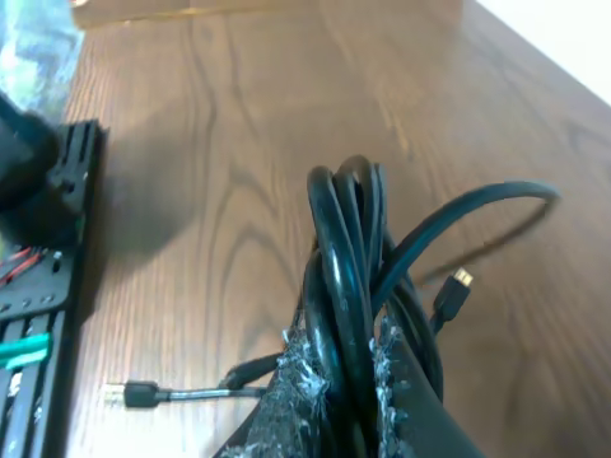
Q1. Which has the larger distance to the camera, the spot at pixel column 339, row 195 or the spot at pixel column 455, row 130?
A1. The spot at pixel column 455, row 130.

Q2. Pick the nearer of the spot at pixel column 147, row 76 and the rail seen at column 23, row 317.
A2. The rail seen at column 23, row 317.

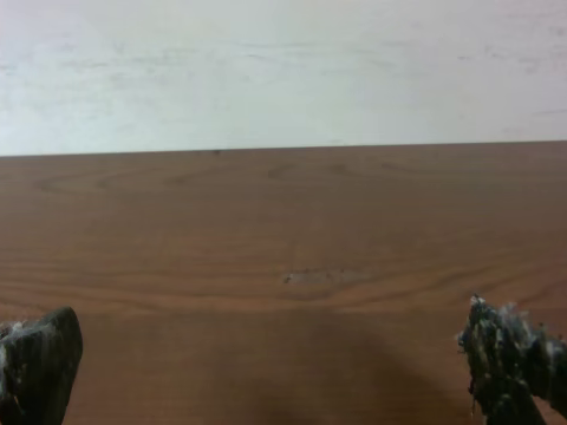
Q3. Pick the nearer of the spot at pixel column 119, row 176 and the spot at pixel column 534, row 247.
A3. The spot at pixel column 534, row 247.

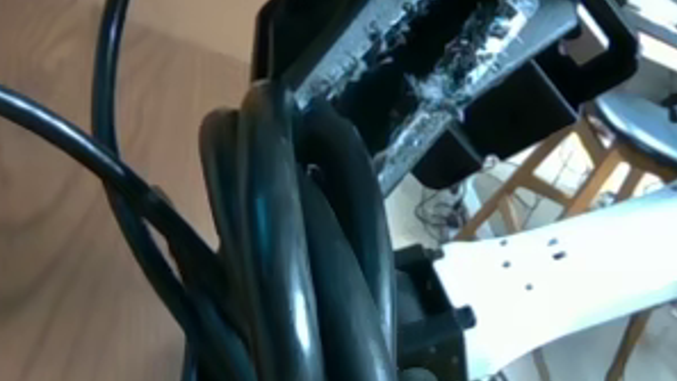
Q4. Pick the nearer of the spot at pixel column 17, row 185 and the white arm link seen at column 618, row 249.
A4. The white arm link seen at column 618, row 249.

